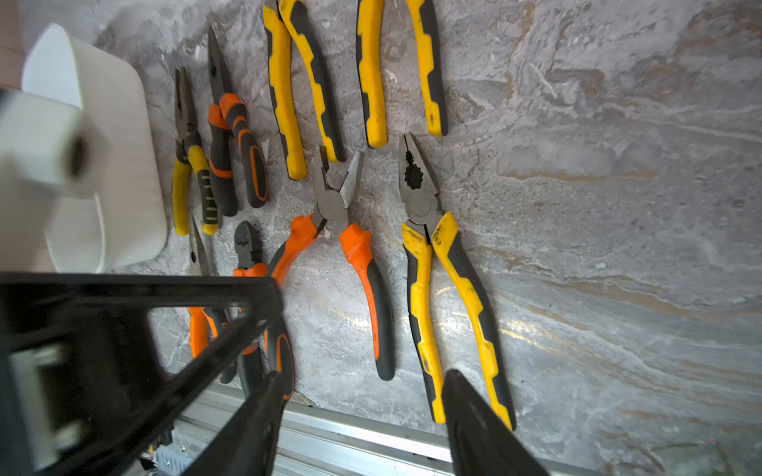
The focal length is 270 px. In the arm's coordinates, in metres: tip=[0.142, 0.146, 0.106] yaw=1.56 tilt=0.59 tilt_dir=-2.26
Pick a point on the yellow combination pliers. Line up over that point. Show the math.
Yellow combination pliers: at (420, 204)
Going straight down, the gripper lands at: (432, 304)
Error right in the picture ≈ -0.009 m
Error up in the picture ≈ 0.061 m
Picture right, in the arm's axes = (cos(yaw), sin(yaw)) = (cos(1.56), sin(1.56)) = (0.011, 1.000)
Picture up, in the arm's axes = (-sin(yaw), cos(yaw)) = (-1.000, 0.011)
Move = error right × picture right + error up × picture up = -0.009 × (0.011, 1.000) + 0.061 × (-1.000, 0.011) = (-0.061, -0.008) m
Target = tip + move = (0.142, 0.146) + (-0.061, -0.008) = (0.081, 0.138) m
Length of the move = √((-0.061)² + (-0.008)²) = 0.062 m
Lined up to begin with (within 0.02 m)? 0.062 ≥ 0.02, so no
